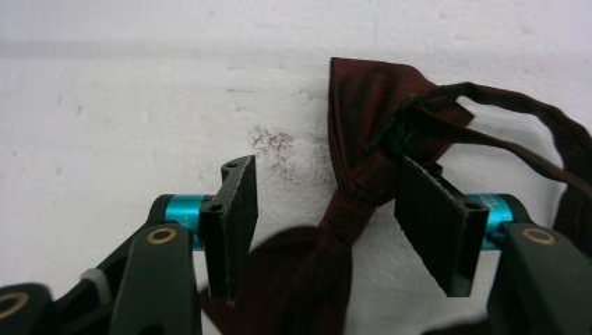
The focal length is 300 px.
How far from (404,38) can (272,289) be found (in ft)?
0.375

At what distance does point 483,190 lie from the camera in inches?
4.61

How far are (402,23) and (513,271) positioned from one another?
0.109 m

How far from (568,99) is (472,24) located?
0.047 m

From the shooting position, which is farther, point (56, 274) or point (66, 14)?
point (66, 14)

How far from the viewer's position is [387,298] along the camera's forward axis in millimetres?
118

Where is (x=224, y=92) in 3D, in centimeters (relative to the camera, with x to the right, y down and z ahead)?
(-3.4, -3.5, 14.3)

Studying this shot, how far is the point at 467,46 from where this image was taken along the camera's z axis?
0.124 m

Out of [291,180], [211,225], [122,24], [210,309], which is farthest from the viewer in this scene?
[122,24]

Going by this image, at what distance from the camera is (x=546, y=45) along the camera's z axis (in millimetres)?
119

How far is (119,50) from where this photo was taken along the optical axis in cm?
15.8

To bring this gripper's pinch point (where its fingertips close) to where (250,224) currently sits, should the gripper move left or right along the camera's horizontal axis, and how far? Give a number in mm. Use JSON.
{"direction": "left", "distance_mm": 23}

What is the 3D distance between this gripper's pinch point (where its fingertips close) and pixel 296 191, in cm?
2.0

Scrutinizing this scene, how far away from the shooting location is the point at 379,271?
120 mm

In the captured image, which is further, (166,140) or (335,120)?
(166,140)

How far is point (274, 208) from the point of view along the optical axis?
13.0cm

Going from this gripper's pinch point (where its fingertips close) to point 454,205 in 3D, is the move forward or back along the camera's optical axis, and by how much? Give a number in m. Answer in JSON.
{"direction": "back", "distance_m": 0.043}

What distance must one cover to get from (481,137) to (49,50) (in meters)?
0.216

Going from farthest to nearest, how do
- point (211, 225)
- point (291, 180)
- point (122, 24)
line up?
1. point (122, 24)
2. point (291, 180)
3. point (211, 225)

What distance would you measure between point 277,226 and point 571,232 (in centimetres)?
9.7

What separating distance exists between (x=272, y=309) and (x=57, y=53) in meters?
0.178

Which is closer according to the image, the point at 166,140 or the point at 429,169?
the point at 429,169

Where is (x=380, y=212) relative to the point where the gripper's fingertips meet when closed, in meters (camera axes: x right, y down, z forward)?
(0.022, 0.010, -0.001)

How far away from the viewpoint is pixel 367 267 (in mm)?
120

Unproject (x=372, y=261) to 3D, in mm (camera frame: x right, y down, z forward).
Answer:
(30, 38, 120)

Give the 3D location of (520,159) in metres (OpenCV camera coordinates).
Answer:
(0.082, -0.003, 0.110)

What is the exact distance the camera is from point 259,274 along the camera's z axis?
0.345 feet
